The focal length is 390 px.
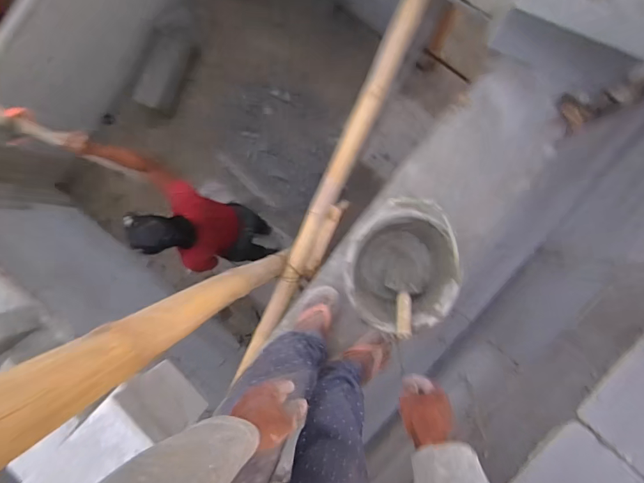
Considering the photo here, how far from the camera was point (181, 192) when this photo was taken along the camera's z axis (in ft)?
6.185

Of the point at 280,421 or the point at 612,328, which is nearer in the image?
the point at 280,421

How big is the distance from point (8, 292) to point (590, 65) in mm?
1924

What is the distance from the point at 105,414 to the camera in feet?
3.100

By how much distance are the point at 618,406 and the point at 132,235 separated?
1724mm

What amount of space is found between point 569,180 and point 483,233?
1.483 ft

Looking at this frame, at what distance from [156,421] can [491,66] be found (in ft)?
4.181

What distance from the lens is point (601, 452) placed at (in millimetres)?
549

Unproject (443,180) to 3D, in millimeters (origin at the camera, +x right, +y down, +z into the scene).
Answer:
(356, -179, 1155)

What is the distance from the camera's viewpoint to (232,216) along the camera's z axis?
2.204 metres

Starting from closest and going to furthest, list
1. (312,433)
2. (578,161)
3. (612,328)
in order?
(612,328) < (312,433) < (578,161)

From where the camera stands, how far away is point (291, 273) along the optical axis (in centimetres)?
130.0

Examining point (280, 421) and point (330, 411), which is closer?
point (280, 421)

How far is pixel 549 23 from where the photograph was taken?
964 millimetres

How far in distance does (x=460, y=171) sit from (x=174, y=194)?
1.326m

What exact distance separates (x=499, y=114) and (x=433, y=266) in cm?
45.5

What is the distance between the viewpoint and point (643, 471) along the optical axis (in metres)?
0.486

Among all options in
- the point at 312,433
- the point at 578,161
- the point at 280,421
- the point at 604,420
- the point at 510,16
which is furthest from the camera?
the point at 578,161

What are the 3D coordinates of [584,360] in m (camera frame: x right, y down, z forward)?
(0.471, 0.213, 0.707)

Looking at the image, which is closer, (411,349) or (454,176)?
(454,176)

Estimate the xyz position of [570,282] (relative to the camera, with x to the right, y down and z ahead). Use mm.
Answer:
(625, 102, 992)

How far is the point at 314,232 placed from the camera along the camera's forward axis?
50.61 inches

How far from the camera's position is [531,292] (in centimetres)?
113.6
